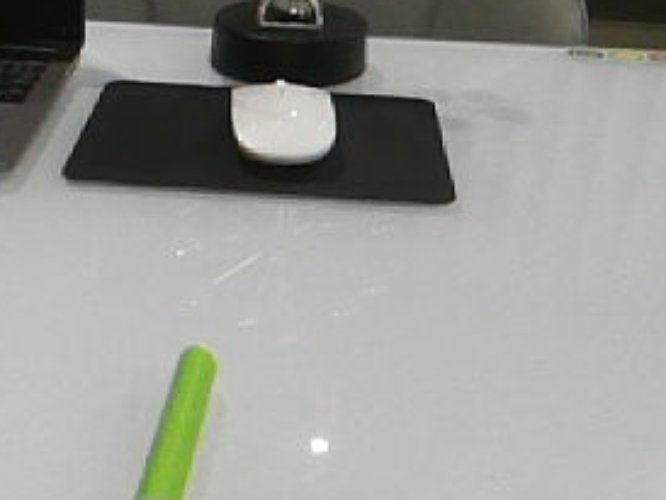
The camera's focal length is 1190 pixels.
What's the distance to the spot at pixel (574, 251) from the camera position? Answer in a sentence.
Seen from the camera, the spot at pixel (574, 251) lies at a depth of 59.8 cm.
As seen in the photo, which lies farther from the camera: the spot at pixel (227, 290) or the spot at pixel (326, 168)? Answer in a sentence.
Ranking the spot at pixel (227, 290) and the spot at pixel (326, 168) by depth, the farther comes out as the spot at pixel (326, 168).
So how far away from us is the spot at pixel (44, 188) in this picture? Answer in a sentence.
The scene depth at the spot at pixel (44, 188) is 61.2 cm.
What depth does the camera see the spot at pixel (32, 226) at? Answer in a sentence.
By my estimate, the spot at pixel (32, 226) is 57.0 cm from the camera.
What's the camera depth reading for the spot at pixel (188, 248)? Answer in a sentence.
From the lens, the spot at pixel (188, 248) is about 56.6 cm away.
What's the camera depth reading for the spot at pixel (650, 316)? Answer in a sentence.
By my estimate, the spot at pixel (650, 316) is 54.3 cm from the camera.
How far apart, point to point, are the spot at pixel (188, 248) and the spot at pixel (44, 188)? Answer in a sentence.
Between the spot at pixel (188, 248) and the spot at pixel (44, 188), the distance is 9.8 cm.
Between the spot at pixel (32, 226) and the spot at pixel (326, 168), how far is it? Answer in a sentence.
The distance separating the spot at pixel (326, 168) and the spot at pixel (32, 226) is roughly 17.2 cm.
